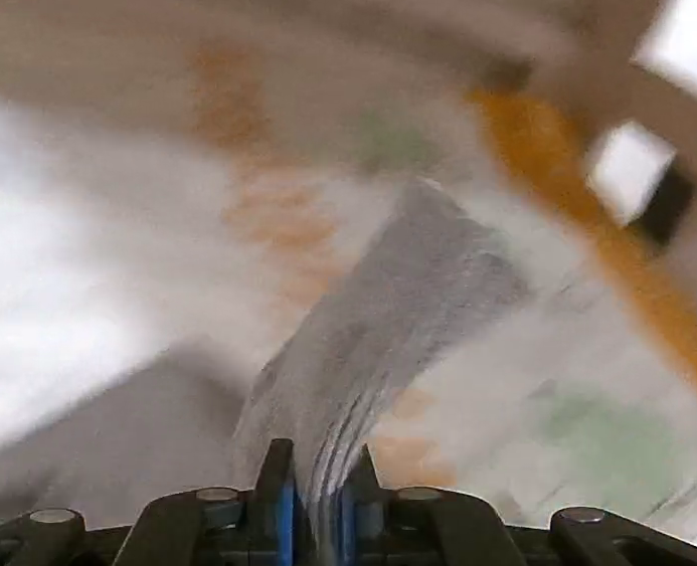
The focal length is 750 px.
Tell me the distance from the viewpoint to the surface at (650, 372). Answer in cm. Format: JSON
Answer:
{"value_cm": 66.8}
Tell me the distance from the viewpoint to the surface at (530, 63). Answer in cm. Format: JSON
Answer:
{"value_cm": 113.8}
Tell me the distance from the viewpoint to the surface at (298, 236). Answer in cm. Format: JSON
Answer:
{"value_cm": 66.9}
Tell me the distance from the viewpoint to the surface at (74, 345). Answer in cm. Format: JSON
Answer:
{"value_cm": 44.7}
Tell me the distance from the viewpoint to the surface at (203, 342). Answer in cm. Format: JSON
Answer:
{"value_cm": 49.4}
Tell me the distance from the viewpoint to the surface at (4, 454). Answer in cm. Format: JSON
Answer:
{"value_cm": 35.7}
